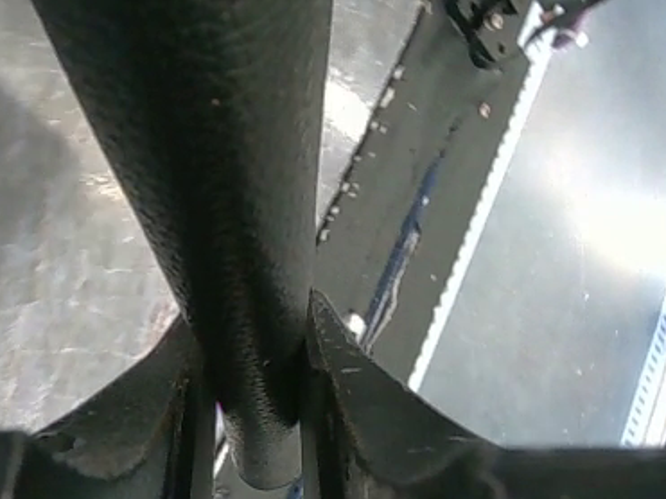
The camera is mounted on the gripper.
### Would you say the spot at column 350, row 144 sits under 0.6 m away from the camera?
Yes.

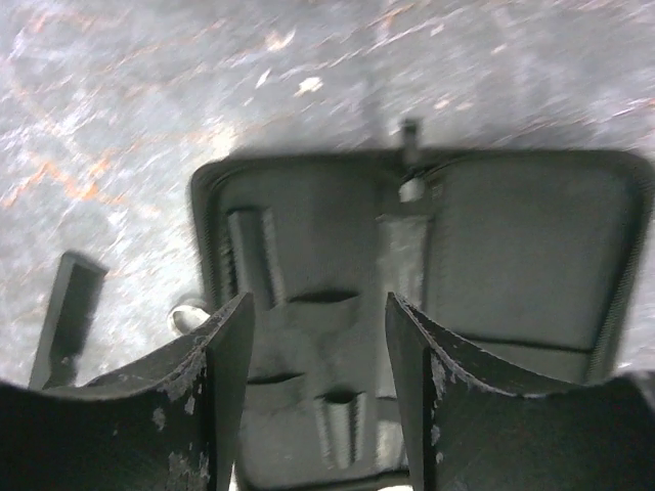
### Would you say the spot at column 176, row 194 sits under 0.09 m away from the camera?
No.

